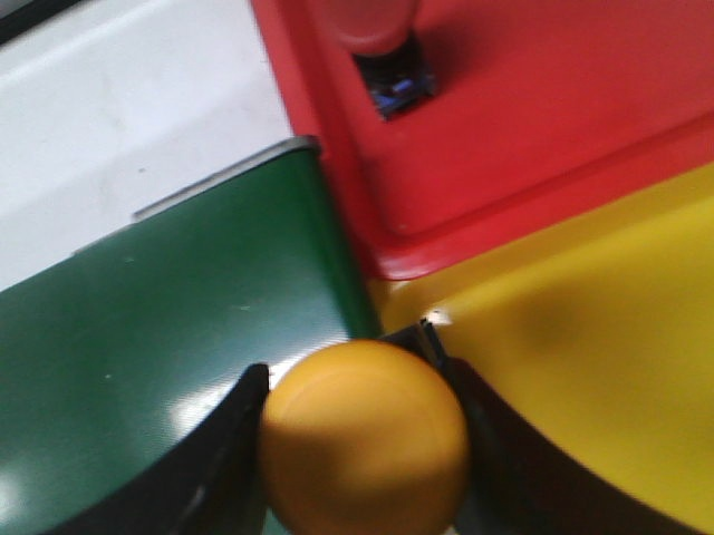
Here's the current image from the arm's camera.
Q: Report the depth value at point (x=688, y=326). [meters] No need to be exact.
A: Close to 0.24 meters.
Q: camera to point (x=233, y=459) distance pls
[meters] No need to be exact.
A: Looks like 0.08 meters.
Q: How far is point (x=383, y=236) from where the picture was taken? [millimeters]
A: Looks like 256 millimeters.
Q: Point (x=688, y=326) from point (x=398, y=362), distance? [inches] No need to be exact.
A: About 8 inches, straight-line.
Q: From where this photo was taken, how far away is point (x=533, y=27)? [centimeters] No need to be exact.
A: 27 centimeters.
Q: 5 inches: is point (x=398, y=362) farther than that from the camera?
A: No
